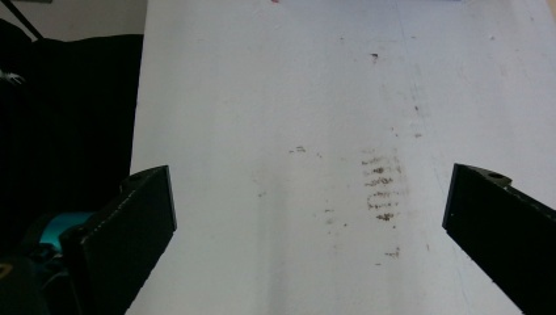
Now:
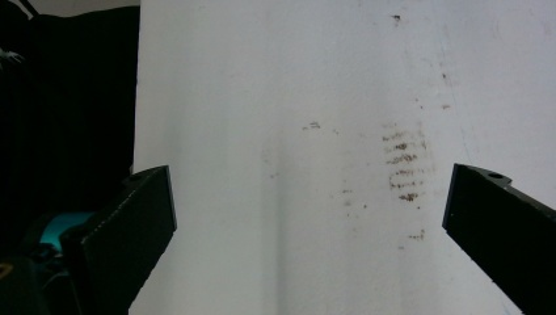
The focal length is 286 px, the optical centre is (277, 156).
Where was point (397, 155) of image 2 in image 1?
[375, 178]
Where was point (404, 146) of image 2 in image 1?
[381, 170]
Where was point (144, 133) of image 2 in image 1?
[141, 152]
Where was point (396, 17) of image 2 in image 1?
[374, 55]
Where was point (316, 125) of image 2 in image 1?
[302, 149]
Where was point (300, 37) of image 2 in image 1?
[289, 69]
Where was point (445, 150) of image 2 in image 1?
[417, 174]
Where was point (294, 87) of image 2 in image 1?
[282, 114]
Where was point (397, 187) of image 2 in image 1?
[375, 207]
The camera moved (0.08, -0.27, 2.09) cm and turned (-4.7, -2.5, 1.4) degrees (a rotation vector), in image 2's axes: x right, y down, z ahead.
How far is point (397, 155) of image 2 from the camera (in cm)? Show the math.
In image 1: (375, 178)
Lens distortion: small
Without the rotation = (375, 178) rotated by (4.7, 2.5, -1.4) degrees = (389, 152)
Disparity in x = 389 - 397 = -8 px, too small to triangulate
Depth by eye ≈ 25.5 cm
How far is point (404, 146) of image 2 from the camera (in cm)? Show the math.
In image 1: (381, 170)
Lens distortion: small
Without the rotation = (381, 170) rotated by (4.7, 2.5, -1.4) degrees = (395, 144)
Disparity in x = 395 - 404 = -9 px, too small to triangulate
Depth by eye ≈ 25.7 cm
